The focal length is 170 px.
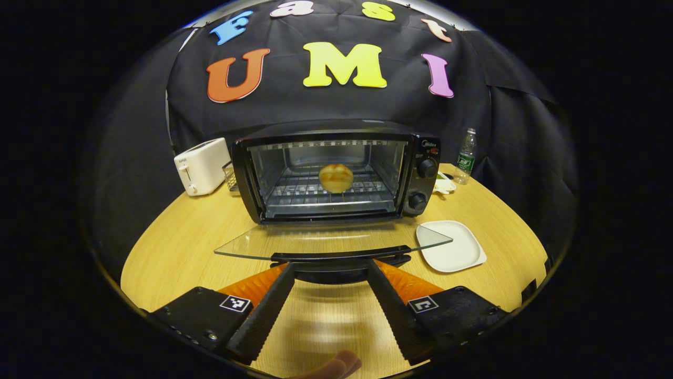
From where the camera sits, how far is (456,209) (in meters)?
0.336

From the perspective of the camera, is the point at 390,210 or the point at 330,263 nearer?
the point at 330,263

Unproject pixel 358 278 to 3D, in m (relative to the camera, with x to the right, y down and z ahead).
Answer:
(0.022, 0.090, 0.136)

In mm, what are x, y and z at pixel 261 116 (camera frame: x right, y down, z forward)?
(-274, -323, 524)

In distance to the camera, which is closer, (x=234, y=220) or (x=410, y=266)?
(x=410, y=266)

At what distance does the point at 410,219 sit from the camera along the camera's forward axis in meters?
0.319

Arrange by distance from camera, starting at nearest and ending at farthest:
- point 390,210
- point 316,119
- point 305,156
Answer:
point 390,210
point 305,156
point 316,119

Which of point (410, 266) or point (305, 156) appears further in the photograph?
point (305, 156)

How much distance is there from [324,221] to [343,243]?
5.7cm

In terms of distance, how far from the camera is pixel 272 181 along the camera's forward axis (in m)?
0.324

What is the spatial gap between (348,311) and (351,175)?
25.9 centimetres

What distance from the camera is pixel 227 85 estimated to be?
1.432 feet

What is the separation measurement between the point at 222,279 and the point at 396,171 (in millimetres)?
357

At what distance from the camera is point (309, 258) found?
15.2cm

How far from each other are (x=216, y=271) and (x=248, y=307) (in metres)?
0.220

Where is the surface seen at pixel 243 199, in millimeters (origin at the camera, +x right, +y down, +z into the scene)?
(-155, 12, 255)

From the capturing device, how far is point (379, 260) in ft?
0.497

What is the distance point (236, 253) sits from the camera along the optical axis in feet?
0.789

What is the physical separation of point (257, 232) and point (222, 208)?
0.509 feet

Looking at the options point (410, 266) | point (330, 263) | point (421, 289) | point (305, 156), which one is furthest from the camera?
point (305, 156)

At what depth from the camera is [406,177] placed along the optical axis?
25.4 cm

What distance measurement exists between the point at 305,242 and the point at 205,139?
666mm

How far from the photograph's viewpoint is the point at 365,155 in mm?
439
